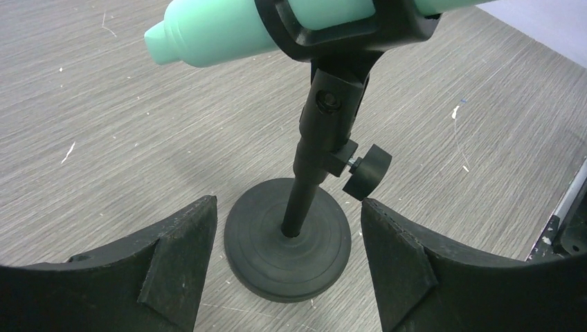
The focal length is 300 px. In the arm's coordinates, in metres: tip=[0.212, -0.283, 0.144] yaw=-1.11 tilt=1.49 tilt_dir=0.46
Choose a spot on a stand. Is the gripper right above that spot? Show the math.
Stand: at (286, 231)
Spot straight below the gripper: (271, 270)
Offset right in the image ~ 0.009 m
Offset up in the image ~ 0.028 m
Image right, in the arm's axes = (cos(yaw), sin(yaw)) = (cos(-1.11), sin(-1.11)) = (0.445, -0.896)
Image up, in the arm's axes = (-sin(yaw), cos(yaw)) = (0.896, 0.445)
Move = offset right * image right + offset up * image up = 0.009 * (0.445, -0.896) + 0.028 * (0.896, 0.445) = (0.029, 0.004) m
Goal = tip + move = (0.212, -0.283) + (0.029, 0.004) = (0.241, -0.279) m
Length of the move = sqrt(0.029**2 + 0.004**2) = 0.029 m
Lined up (within 0.02 m)? 0.029 >= 0.02, so no
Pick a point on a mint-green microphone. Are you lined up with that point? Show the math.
Mint-green microphone: at (210, 32)
Spot straight below the gripper: (271, 270)
Offset right in the image ~ -0.039 m
Offset up in the image ~ 0.037 m
Image right, in the arm's axes = (cos(yaw), sin(yaw)) = (cos(-1.11), sin(-1.11)) = (0.445, -0.896)
Image up, in the arm's axes = (-sin(yaw), cos(yaw)) = (0.896, 0.445)
Move = offset right * image right + offset up * image up = -0.039 * (0.445, -0.896) + 0.037 * (0.896, 0.445) = (0.016, 0.051) m
Goal = tip + move = (0.212, -0.283) + (0.016, 0.051) = (0.228, -0.232) m
Length of the move = sqrt(0.016**2 + 0.051**2) = 0.053 m
Lined up (within 0.02 m)? 0.053 >= 0.02, so no
